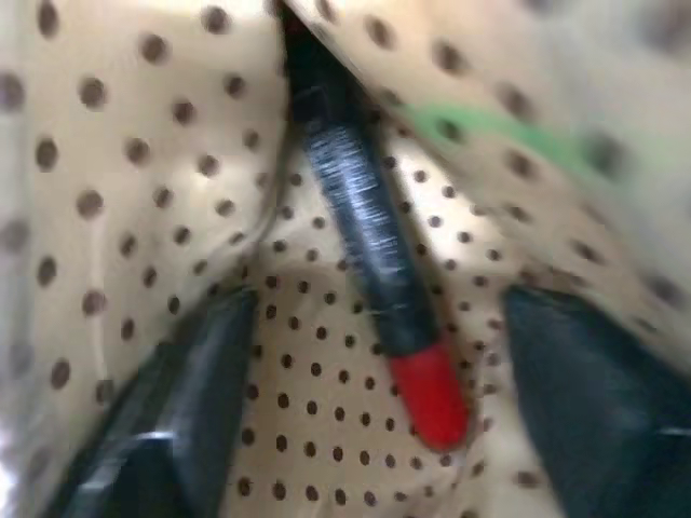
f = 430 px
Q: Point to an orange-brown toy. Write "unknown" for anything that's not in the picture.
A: unknown
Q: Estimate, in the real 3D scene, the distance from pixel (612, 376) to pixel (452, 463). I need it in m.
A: That's roughly 0.059m.
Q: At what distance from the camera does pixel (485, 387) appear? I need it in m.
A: The camera is 0.111m from pixel (485, 387).
